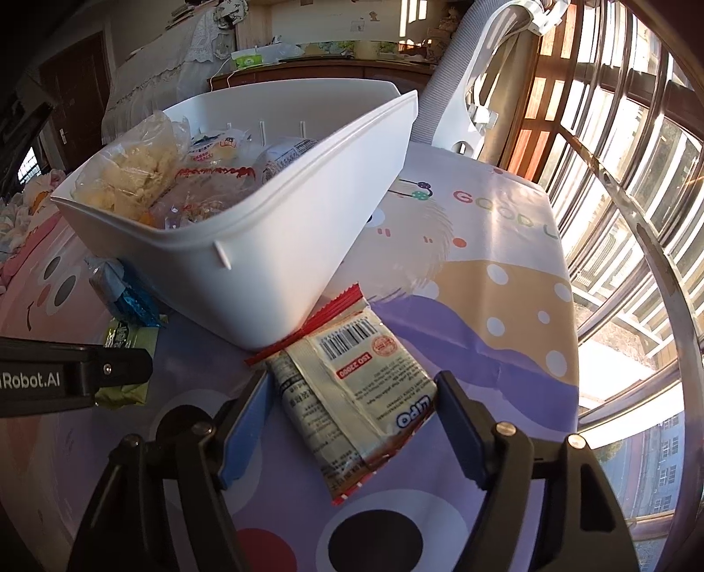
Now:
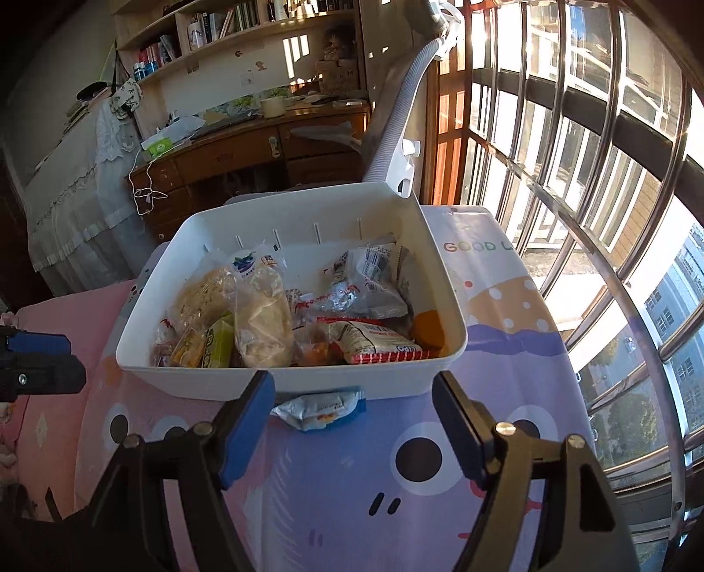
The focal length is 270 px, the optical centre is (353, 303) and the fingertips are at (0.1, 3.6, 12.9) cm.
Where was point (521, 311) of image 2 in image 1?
[528, 321]
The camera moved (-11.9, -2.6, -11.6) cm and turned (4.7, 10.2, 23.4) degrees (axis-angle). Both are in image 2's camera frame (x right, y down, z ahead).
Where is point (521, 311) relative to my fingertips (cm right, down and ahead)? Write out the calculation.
Match in image 1: (528, 321)
Lens distortion: too large to triangulate
Depth ≈ 27.8 cm
Right of the camera ≈ 20.1 cm
Down from the camera ≈ 1.0 cm
Offset = (right, down, depth) − fingertips = (20.1, 1.0, 27.8) − (0.1, 3.6, 12.9) = (20.0, -2.6, 14.9) cm
Would closing now pinch that exact spot? no
